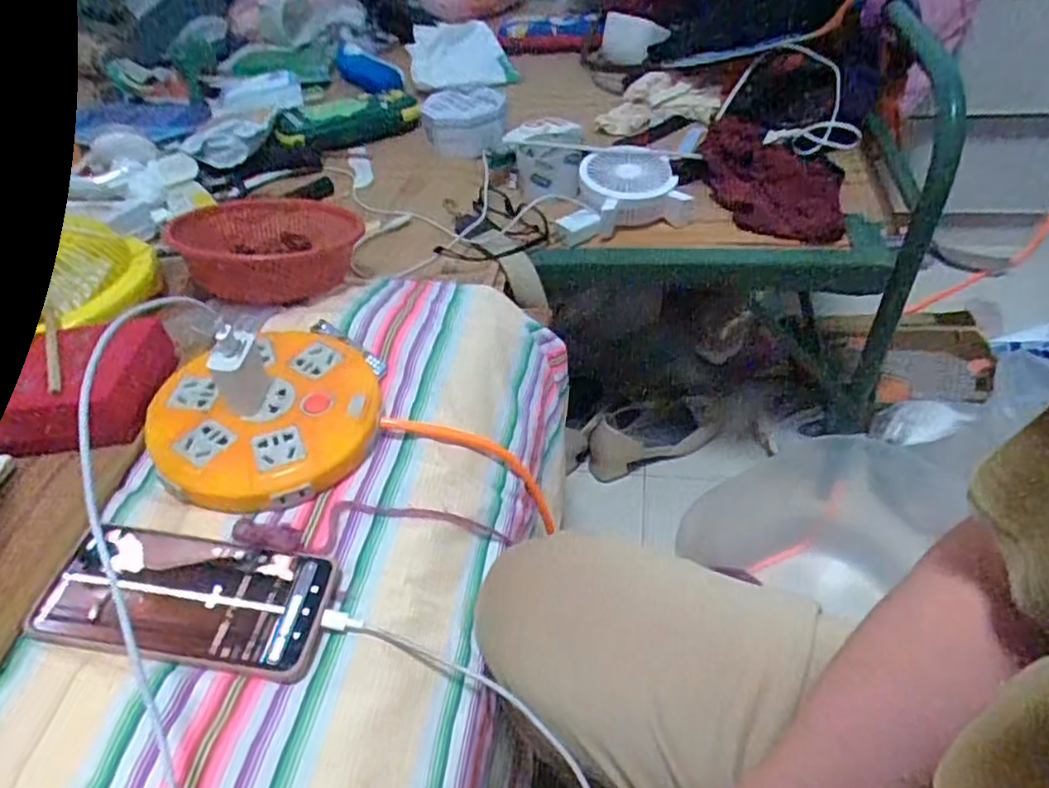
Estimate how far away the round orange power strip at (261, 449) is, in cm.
49.1
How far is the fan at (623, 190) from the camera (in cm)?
81.5
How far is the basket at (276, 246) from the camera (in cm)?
66.4
